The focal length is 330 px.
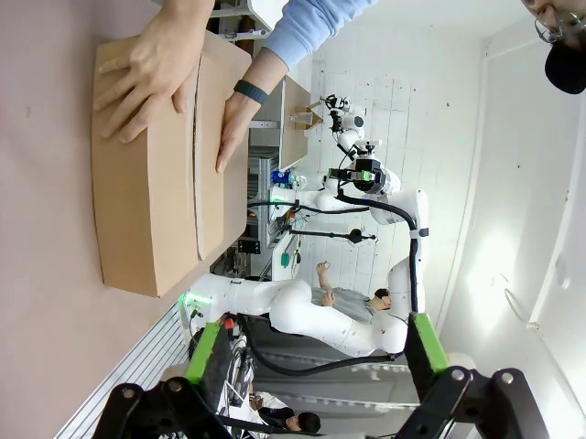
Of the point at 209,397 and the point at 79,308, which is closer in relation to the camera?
the point at 209,397

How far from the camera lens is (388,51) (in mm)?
2516

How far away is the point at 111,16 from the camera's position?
1.124 feet

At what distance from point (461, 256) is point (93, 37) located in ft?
10.904

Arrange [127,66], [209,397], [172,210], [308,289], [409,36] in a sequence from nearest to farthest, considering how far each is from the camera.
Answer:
[209,397] → [127,66] → [172,210] → [308,289] → [409,36]

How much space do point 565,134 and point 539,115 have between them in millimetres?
323

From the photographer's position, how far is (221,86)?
0.532 meters

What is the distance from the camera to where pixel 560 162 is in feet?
4.847

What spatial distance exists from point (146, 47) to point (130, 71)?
0.035m

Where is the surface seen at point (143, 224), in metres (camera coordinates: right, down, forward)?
(-0.203, -0.015, 0.397)

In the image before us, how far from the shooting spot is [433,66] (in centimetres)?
247.6

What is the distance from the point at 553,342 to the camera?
1441 mm

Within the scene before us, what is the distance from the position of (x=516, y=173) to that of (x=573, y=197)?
0.686 meters

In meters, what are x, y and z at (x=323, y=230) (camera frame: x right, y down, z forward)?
(0.228, -0.058, 3.147)

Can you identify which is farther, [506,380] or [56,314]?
[56,314]

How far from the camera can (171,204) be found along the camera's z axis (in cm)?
44.1

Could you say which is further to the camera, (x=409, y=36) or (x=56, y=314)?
(x=409, y=36)

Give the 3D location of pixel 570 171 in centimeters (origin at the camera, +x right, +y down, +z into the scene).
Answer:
(151.5, -36.2, 138.6)

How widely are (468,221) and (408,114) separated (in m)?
1.149

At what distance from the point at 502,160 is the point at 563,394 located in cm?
176.5

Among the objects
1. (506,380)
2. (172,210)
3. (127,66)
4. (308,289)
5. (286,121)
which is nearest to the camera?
(506,380)

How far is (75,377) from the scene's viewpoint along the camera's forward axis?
362 millimetres

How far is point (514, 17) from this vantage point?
5.348 ft
